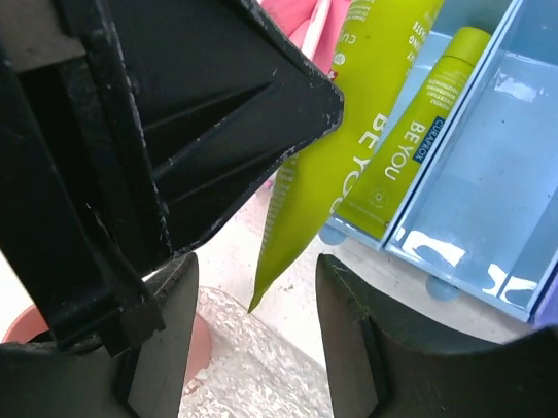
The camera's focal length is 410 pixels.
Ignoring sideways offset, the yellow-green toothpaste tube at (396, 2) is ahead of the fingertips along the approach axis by 4.5 centimetres.
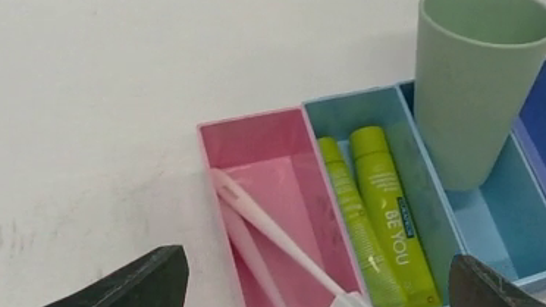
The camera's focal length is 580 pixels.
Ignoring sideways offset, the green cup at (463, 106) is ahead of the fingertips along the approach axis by 19.5 centimetres.
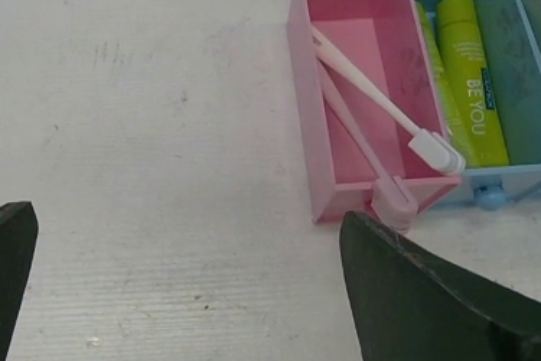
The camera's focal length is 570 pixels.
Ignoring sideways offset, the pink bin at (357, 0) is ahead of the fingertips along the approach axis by 28.0 centimetres.
